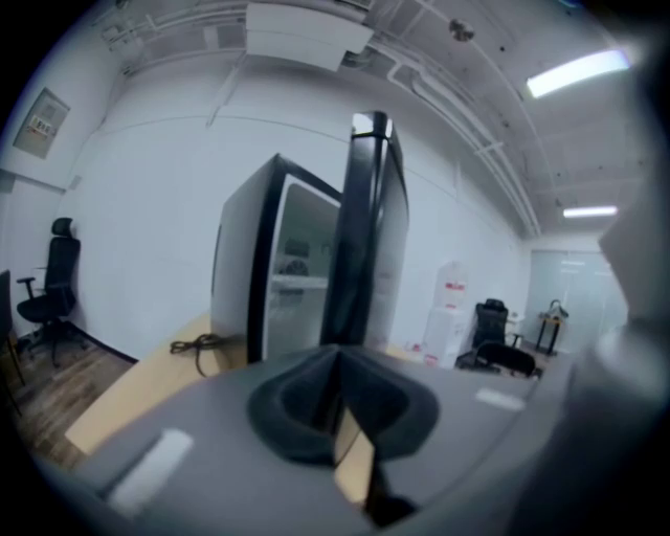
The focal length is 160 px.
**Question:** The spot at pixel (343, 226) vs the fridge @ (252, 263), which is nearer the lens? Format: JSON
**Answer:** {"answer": "spot at pixel (343, 226)"}

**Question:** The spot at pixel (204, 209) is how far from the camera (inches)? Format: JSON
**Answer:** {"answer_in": 32.0}

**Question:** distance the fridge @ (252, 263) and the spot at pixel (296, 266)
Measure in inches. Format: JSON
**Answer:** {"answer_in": 11.6}

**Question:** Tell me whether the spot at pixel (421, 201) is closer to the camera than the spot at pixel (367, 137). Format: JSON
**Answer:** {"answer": false}

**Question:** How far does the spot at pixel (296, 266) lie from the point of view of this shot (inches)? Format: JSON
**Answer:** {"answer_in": 18.4}

